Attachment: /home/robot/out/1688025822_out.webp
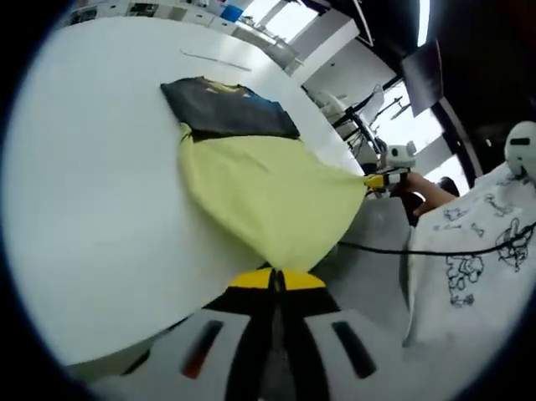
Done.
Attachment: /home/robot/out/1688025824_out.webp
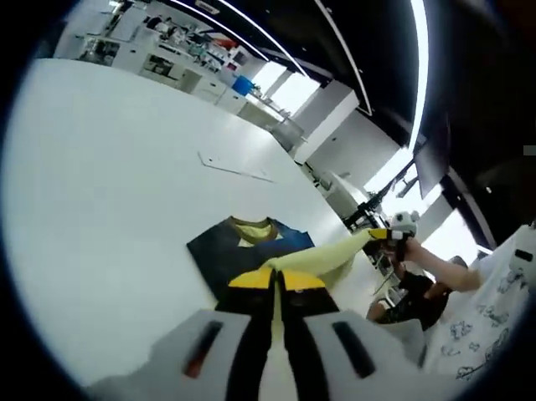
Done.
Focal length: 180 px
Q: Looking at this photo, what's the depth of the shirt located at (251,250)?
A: About 31.6 centimetres
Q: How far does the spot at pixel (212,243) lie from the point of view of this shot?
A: About 26.7 centimetres
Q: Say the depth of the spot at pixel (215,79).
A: About 204.5 centimetres
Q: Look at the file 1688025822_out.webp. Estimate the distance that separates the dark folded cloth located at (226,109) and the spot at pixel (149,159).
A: About 19.7 centimetres
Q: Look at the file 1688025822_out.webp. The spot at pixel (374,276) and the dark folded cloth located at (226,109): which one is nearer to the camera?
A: The spot at pixel (374,276)
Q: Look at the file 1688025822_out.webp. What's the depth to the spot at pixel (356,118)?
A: About 89.9 centimetres
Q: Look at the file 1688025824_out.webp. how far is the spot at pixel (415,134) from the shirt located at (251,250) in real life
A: About 406.6 centimetres
